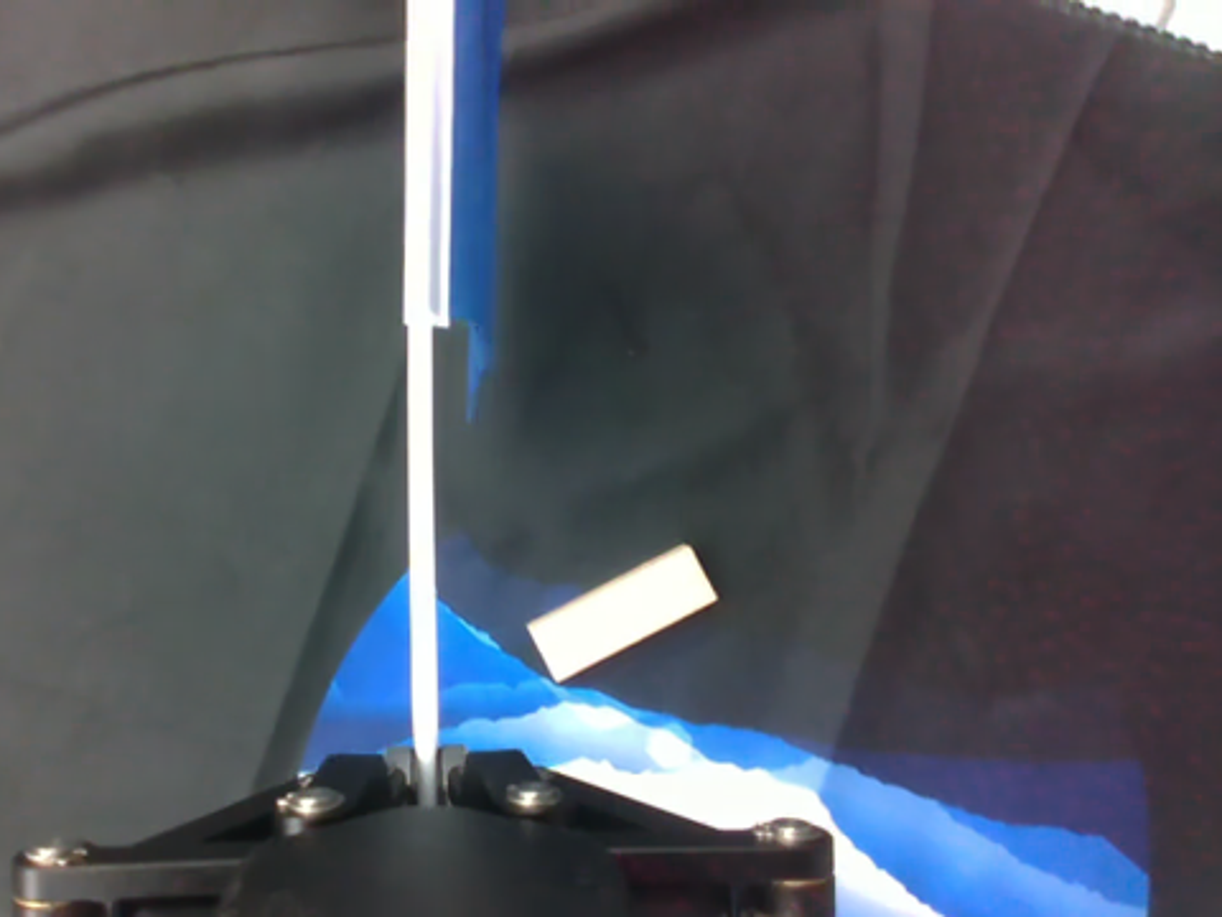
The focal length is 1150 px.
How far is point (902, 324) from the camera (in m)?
0.487
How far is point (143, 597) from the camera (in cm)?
47.7
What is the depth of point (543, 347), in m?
0.484
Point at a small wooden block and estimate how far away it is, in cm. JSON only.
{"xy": [637, 602], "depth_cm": 46.9}
